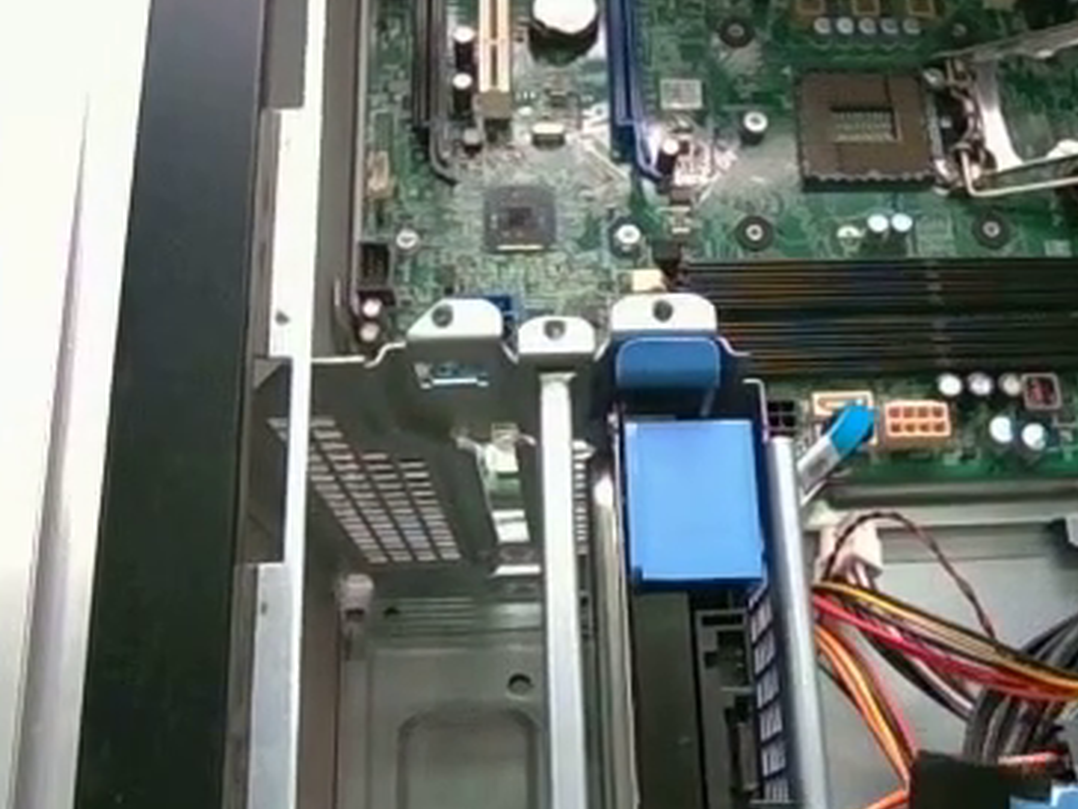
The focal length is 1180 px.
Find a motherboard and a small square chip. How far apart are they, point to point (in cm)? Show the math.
Motherboard: at (661, 75), depth ≈ 37.9 cm
Small square chip: at (860, 120), depth ≈ 37.7 cm
Gap in the image plane ≈ 6.6 cm
Depth gap = 37.9 − 37.7 = 0.2 cm
Distance = √(gap in the image plane² + depth gap²) = √(6.6² + 0.2²) = 6.6 cm
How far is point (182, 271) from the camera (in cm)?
17.4
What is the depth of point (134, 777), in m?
0.151
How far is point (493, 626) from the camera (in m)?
0.332
